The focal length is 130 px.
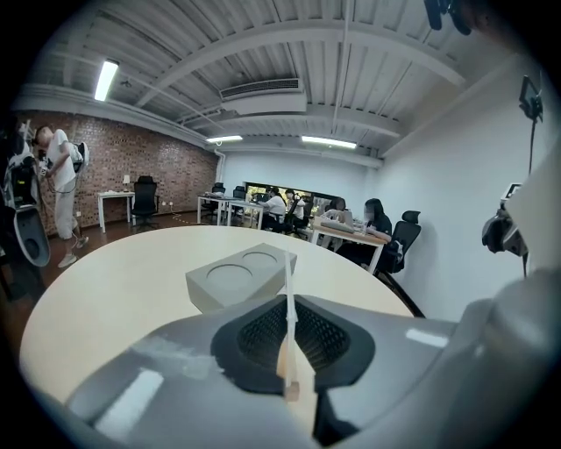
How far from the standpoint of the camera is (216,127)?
284.3cm

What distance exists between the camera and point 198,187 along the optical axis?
11.931 ft

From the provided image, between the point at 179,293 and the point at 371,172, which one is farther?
the point at 371,172

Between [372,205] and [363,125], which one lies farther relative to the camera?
[363,125]

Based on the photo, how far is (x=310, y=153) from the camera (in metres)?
2.940

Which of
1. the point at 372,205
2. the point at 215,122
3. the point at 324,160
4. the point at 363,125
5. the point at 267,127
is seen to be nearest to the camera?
the point at 372,205

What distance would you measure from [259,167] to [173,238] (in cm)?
389.0

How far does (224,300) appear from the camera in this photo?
15.4 cm

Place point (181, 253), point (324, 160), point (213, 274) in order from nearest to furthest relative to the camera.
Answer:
1. point (213, 274)
2. point (181, 253)
3. point (324, 160)

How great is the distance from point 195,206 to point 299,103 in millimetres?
3871

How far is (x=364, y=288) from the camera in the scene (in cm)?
32.3

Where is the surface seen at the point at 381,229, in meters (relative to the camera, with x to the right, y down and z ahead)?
(1.057, 0.027, 1.223)

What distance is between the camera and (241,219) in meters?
3.774

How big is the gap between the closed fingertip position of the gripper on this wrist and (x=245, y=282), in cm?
11.9

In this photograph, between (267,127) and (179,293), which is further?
(267,127)

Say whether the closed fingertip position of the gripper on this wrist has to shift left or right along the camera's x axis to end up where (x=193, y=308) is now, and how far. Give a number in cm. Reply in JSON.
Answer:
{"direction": "left", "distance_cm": 16.5}

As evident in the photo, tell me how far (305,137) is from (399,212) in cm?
214.5

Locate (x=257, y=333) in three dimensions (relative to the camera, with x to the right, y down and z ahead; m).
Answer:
(-0.016, 0.068, 0.070)

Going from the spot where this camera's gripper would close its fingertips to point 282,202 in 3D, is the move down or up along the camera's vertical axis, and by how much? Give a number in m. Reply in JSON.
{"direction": "up", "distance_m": 0.485}

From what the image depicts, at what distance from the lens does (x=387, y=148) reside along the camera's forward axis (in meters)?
2.018

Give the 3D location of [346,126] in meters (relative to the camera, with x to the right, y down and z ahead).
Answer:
(1.296, -2.035, 2.154)

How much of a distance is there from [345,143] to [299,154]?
1629mm

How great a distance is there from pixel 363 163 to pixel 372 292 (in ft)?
10.893

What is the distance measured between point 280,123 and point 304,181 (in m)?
1.626

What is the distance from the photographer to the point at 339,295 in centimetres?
28.8

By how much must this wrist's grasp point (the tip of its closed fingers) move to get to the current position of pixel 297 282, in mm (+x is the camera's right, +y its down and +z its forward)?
(30, 90, 212)

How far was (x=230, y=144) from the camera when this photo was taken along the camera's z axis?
3.375 m
